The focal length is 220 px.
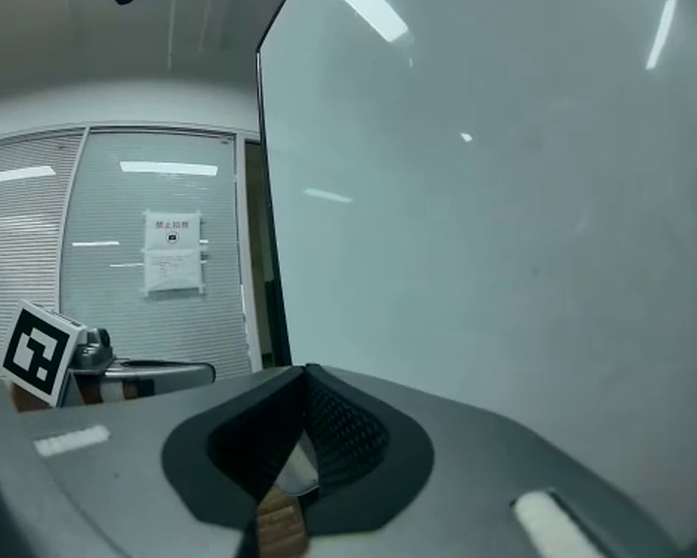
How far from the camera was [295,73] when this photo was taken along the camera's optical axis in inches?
9.42

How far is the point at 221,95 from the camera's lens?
1255 mm

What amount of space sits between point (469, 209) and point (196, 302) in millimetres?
1294

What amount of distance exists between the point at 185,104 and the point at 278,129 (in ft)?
5.57

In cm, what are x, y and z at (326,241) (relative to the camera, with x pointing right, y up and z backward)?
(-2.2, 3.8, -22.5)

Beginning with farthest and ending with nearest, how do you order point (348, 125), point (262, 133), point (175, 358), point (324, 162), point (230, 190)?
point (230, 190), point (175, 358), point (262, 133), point (324, 162), point (348, 125)

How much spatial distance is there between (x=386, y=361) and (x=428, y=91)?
0.20 m

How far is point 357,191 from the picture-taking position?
186 mm

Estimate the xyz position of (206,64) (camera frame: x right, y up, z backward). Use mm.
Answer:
(-1144, 1858, -1176)

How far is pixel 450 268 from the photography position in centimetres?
13.5

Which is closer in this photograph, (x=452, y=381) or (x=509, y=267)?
(x=509, y=267)

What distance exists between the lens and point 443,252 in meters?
0.14

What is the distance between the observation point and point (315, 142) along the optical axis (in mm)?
221

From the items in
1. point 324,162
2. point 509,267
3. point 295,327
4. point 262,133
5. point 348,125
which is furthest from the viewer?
point 262,133

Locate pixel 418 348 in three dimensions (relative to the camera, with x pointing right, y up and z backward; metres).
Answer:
(0.050, -0.049, -0.157)

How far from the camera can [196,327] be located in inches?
40.35

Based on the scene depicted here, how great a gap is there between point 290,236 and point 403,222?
166mm

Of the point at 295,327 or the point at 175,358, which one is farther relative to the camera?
the point at 175,358

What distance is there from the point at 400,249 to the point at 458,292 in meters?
0.05

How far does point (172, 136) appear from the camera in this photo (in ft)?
3.35

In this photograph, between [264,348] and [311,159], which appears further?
[264,348]

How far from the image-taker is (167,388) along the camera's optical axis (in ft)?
0.45

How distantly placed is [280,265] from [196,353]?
1086 mm
